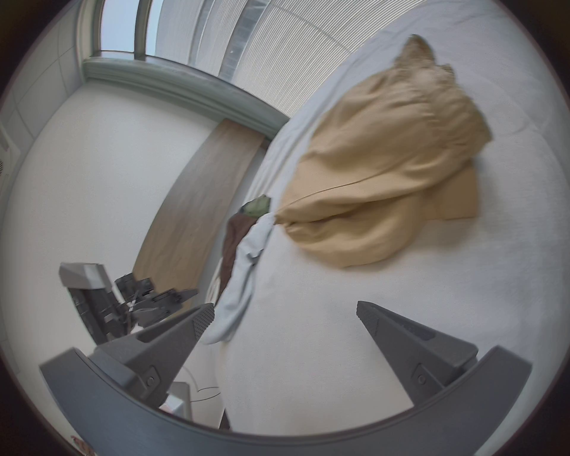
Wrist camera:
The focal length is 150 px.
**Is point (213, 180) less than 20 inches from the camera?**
no

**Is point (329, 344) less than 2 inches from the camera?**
no

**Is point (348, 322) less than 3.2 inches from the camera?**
no

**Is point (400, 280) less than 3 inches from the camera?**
no

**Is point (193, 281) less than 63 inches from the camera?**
yes

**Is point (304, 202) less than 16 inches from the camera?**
yes

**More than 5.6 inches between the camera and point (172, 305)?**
yes

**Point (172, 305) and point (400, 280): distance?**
From point (172, 305) to point (400, 280) it is 15.0 inches.

